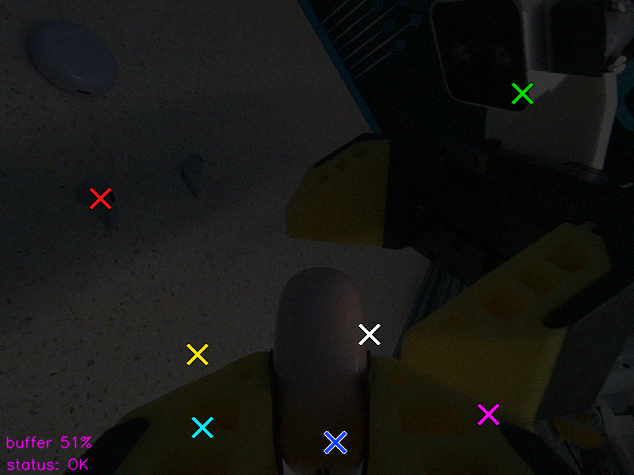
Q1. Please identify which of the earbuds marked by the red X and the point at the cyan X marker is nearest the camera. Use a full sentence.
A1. Of the earbuds marked by the red X and the point at the cyan X marker, the one in front from the camera's view is the point at the cyan X marker.

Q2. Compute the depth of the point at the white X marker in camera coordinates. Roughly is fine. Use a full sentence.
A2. The point at the white X marker sits 0.40 meters from the camera.

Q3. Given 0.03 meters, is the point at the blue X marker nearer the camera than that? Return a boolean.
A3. False

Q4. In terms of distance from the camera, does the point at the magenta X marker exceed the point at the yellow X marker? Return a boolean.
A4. False

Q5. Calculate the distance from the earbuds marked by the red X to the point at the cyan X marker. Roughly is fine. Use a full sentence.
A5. The vector from the earbuds marked by the red X to the point at the cyan X marker has a length of 0.20 meters.

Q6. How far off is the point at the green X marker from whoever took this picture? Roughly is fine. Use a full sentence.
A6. The camera depth at the point at the green X marker is 0.14 meters.

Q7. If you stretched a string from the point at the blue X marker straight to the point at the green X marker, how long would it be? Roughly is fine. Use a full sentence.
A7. The straight-line distance between the point at the blue X marker and the point at the green X marker is 0.13 meters.

